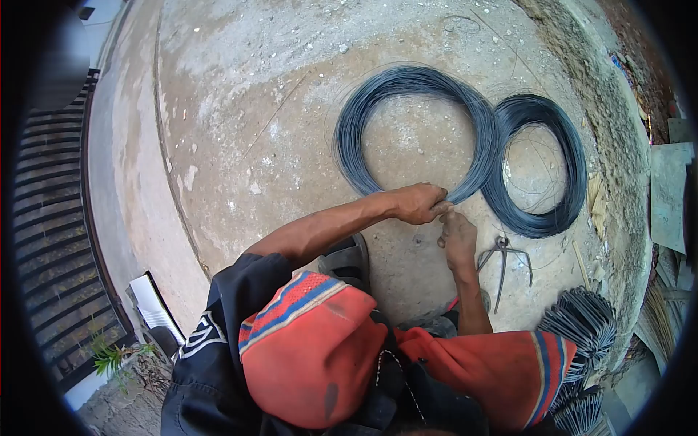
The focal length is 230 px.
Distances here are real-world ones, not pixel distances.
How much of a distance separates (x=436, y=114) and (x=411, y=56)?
0.505 feet

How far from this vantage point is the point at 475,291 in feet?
1.100

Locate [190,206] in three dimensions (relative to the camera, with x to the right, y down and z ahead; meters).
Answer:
(-0.539, -0.031, 0.579)

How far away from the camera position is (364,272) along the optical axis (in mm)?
488

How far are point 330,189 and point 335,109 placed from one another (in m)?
0.182

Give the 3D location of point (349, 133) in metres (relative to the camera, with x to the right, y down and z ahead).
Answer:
(-0.017, -0.167, 0.434)

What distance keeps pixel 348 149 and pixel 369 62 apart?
0.736 ft

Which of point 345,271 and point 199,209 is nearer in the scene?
point 345,271

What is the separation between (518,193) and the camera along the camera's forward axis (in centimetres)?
41.5

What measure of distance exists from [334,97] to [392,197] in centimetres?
29.4

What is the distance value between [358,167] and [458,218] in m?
0.223

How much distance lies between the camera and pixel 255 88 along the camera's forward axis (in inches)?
18.98

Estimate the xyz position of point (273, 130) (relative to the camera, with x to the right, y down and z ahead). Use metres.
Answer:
(-0.203, -0.207, 0.489)

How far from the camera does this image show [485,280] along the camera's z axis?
0.458 metres

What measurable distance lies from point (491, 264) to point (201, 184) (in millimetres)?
819

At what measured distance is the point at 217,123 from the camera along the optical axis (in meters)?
0.512

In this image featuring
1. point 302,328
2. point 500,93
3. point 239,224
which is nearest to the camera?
point 302,328

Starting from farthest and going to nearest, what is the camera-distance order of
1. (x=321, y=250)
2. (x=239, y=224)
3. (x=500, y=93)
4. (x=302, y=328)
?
(x=239, y=224) > (x=500, y=93) > (x=321, y=250) > (x=302, y=328)

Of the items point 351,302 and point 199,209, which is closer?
point 351,302

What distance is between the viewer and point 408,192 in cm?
32.7

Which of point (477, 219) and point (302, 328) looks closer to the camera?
point (302, 328)

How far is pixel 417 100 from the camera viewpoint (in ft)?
1.397

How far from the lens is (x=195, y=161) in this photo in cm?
54.8
